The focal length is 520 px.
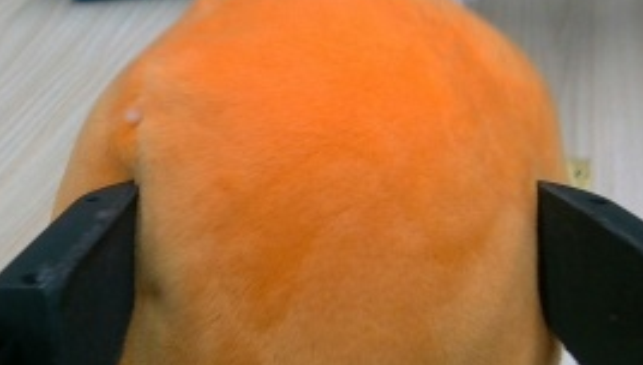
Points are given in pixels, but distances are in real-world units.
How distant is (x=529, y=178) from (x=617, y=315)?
2.9 centimetres

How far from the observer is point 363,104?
0.276ft

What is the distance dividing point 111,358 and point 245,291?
22 millimetres

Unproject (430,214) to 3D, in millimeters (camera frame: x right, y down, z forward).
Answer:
(17, 5, 82)

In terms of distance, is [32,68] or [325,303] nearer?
[325,303]

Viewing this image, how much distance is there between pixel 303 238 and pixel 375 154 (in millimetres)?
17

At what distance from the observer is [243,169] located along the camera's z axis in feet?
0.263

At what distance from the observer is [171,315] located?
0.076m

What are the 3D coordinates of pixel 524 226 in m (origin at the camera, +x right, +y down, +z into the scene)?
(0.035, 0.008, 0.092)

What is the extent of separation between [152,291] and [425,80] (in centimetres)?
5.6

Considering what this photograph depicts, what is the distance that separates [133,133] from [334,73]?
0.035 meters

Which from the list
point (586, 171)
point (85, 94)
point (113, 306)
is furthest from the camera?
point (85, 94)

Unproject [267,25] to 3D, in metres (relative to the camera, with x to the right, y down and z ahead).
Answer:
(-0.010, -0.028, 0.092)

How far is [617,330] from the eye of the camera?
0.076m

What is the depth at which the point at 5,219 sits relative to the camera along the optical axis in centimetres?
20.0

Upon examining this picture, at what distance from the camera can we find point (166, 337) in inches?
3.00

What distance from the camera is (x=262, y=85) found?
85 millimetres

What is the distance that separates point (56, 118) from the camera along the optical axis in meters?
0.239

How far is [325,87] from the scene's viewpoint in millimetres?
84

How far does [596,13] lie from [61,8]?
0.302 m

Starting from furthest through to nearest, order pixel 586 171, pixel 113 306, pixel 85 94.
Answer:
1. pixel 85 94
2. pixel 586 171
3. pixel 113 306

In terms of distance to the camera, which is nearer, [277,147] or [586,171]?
[277,147]
